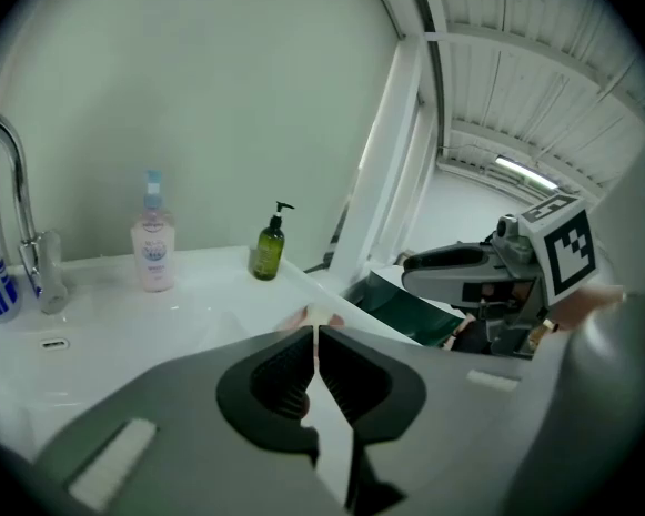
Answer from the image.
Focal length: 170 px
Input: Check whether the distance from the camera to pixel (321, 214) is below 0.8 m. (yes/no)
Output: no
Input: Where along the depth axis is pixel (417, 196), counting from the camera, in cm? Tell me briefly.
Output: From the viewpoint of this photo, pixel (417, 196) is 248.2 cm away.
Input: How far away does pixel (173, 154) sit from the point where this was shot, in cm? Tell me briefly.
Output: Pixel (173, 154) sits 29.6 cm from the camera.
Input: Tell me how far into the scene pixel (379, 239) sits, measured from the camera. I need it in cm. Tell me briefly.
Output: The distance between the lens and pixel (379, 239) is 209.9 cm.
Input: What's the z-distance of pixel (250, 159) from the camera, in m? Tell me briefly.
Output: Along the camera's viewing axis, pixel (250, 159) is 0.483 m out.
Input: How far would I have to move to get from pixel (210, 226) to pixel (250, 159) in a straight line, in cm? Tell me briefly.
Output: The real-world distance between pixel (210, 226) and pixel (250, 159) is approximately 26.7 cm.
